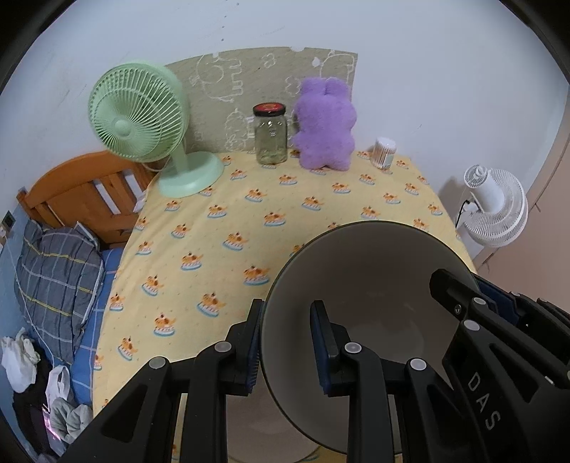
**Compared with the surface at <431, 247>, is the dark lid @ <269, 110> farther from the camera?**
Yes

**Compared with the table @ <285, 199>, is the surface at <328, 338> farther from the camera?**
No

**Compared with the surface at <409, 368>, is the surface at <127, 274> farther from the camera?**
Yes

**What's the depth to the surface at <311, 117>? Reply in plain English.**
Somewhere near 40.3 centimetres.

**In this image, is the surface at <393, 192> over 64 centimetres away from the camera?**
No

